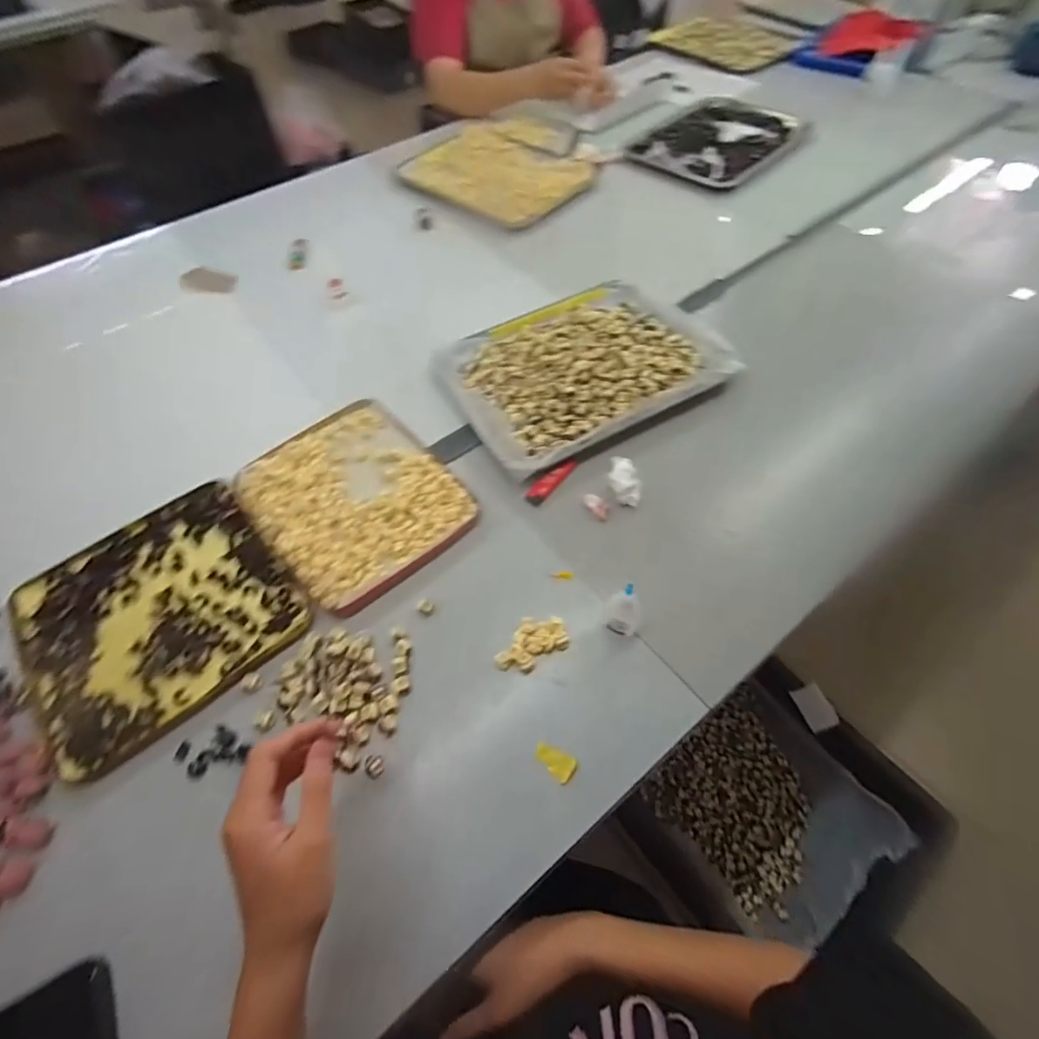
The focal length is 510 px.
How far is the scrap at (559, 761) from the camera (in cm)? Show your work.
Edges: (538, 744), (572, 778)
Real size ≈ 4.1 cm
Apparent size = sqrt((572 - 538)^2 + (778 - 744)^2) = 48 px
Distance = focal length * real size / apparent size = 510 * 4.1 / 48 = 43.6 cm
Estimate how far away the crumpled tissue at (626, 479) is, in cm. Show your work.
Edges: (623, 457), (623, 506)
Real size ≈ 5.7 cm
Apparent size = 506 - 457 = 49 px
Distance = focal length * real size / apparent size = 510 * 5.7 / 49 = 59.3 cm
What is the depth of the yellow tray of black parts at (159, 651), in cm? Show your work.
Edges: (28, 704), (265, 545)
Real size ≈ 28.9 cm
Apparent size = sqrt((265 - 28)^2 + (704 - 545)^2) = 285 px
Distance = focal length * real size / apparent size = 510 * 28.9 / 285 = 51.7 cm
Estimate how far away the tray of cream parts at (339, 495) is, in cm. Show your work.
Edges: (275, 557), (425, 448)
Real size ≈ 21.2 cm
Apparent size = sqrt((425 - 275)^2 + (557 - 448)^2) = 185 px
Distance = focal length * real size / apparent size = 510 * 21.2 / 185 = 58.4 cm
